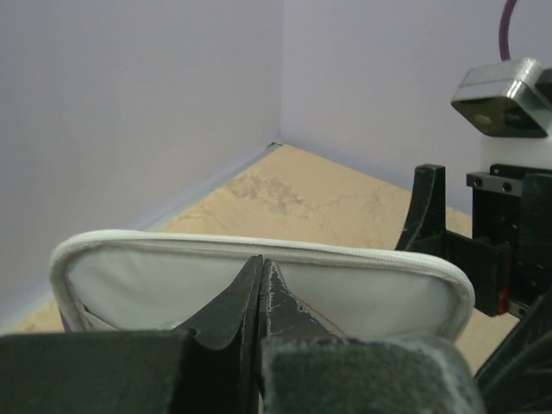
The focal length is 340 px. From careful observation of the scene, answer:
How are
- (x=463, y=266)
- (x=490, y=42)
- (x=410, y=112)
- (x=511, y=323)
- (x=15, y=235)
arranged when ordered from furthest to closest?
(x=410, y=112) → (x=490, y=42) → (x=511, y=323) → (x=15, y=235) → (x=463, y=266)

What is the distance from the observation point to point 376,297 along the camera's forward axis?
0.177m

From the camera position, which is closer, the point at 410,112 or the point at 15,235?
the point at 15,235

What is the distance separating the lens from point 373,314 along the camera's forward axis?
181 millimetres

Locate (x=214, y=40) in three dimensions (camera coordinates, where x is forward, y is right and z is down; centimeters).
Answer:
(61.7, -12.4, -31.4)

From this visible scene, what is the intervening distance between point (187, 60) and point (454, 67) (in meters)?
0.479

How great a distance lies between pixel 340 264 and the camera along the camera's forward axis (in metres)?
0.172

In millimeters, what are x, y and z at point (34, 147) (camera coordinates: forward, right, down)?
(443, -329, -84)

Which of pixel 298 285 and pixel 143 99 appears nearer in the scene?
pixel 298 285

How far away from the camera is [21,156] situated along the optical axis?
434 millimetres

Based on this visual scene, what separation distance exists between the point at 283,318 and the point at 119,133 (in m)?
0.542

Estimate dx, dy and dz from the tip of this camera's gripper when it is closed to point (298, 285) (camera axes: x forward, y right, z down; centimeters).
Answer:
(3.0, 1.7, 1.5)

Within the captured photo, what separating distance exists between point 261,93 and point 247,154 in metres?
0.148

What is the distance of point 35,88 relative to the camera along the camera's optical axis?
0.419m

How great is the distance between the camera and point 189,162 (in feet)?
2.241

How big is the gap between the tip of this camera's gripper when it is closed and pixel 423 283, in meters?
0.085

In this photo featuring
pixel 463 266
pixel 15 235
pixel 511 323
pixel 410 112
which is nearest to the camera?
pixel 463 266

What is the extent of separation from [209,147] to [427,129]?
0.454 metres

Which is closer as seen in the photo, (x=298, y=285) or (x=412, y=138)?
(x=298, y=285)

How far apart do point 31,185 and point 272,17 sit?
1.861 feet

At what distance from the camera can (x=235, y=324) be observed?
0.257ft

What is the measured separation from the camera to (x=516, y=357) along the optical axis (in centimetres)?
14.7

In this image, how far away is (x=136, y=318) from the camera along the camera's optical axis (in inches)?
7.79

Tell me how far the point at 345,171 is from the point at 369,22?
0.310 m

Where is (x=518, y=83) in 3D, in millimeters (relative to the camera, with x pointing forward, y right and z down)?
(165, 118, -63)

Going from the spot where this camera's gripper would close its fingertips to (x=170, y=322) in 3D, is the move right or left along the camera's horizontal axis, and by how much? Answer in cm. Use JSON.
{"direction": "left", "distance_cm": 5.7}

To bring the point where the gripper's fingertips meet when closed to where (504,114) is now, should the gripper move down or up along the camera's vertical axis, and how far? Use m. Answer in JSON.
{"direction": "up", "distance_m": 0.076}
